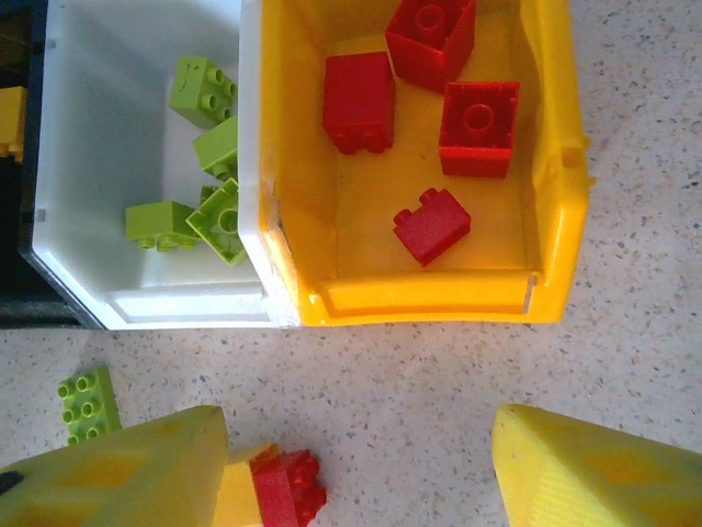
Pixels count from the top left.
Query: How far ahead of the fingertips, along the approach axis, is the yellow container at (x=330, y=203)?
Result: ~0.155 meters
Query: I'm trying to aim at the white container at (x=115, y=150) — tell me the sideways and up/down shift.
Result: 0.138 meters left; 0.024 meters up
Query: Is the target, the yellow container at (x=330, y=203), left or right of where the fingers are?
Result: left
